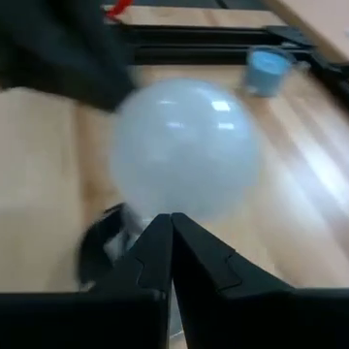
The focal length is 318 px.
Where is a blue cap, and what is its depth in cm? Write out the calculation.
Position in the image: (266, 68)
Edges: (257, 95), (273, 47)
Size in pixels = sqrt((273 - 257)^2 + (95 - 47)^2) = 51 px
Physical size ≈ 6.4 cm
Distance = focal length * physical size / size in pixels = 318 * 6.4 / 51 = 39.9 cm
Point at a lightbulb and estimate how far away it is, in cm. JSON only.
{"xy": [186, 160], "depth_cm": 12.2}
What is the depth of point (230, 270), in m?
0.067
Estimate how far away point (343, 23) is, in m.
0.560
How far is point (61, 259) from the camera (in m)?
0.222
